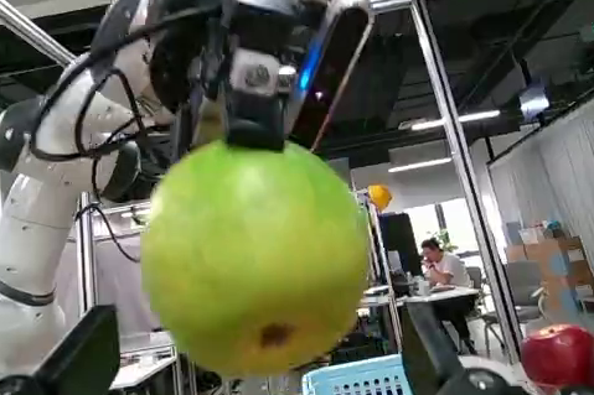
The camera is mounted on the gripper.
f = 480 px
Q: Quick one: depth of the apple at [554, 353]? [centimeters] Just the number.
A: 48.8
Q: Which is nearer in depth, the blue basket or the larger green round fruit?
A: larger green round fruit
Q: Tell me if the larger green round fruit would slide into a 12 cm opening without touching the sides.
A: Yes
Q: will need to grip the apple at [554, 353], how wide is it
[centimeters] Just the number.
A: 7.0
